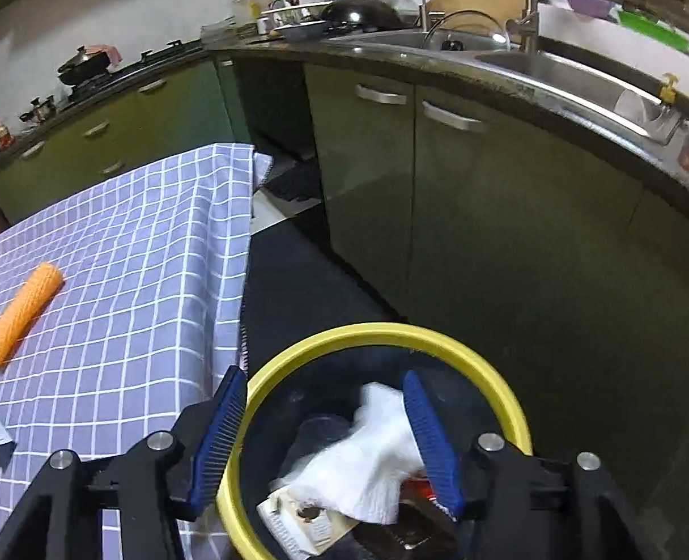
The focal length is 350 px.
pixel x=211, y=543 distance to camera: 16.4 cm
pixel x=173, y=341 distance to camera: 24.8 cm
pixel x=492, y=225 distance to camera: 54.9 cm
